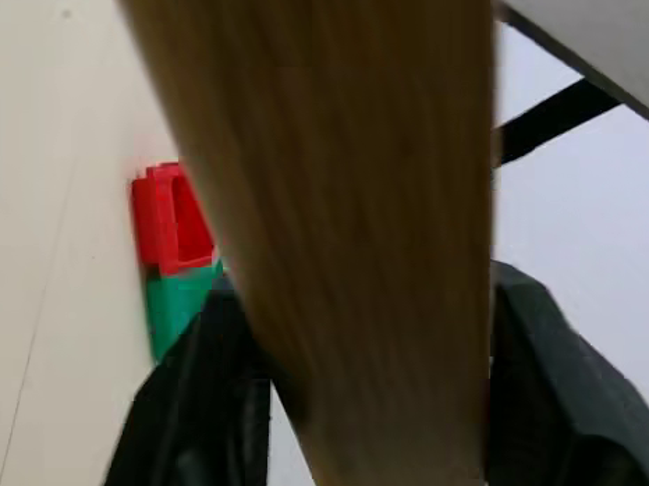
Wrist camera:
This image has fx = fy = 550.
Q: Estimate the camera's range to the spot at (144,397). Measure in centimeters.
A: 6.4 centimeters
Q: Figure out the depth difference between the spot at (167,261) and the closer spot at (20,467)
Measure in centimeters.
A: 22.2 centimeters
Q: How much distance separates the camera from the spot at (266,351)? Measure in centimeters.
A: 6.8 centimeters
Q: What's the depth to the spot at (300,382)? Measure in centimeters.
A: 6.9 centimeters
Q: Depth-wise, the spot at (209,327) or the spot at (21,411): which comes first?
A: The spot at (209,327)
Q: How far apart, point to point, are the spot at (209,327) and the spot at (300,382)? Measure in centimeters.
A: 1.3 centimeters
